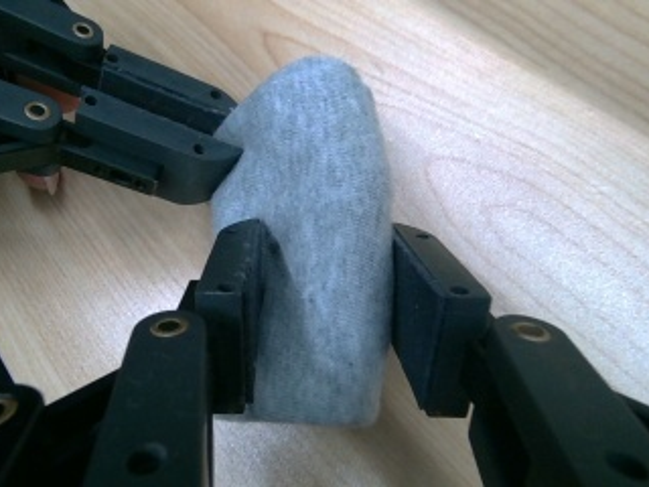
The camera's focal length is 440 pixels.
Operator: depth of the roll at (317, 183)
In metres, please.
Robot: 0.083 metres
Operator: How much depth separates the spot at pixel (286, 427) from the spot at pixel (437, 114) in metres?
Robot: 0.020 metres
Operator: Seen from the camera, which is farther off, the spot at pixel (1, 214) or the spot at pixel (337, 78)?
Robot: the spot at pixel (1, 214)
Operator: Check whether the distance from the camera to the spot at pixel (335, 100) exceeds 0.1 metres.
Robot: no
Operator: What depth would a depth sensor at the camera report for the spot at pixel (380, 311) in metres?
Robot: 0.083 metres
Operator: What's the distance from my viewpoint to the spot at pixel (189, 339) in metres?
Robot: 0.062 metres
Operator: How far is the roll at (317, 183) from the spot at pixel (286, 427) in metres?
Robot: 0.069 metres
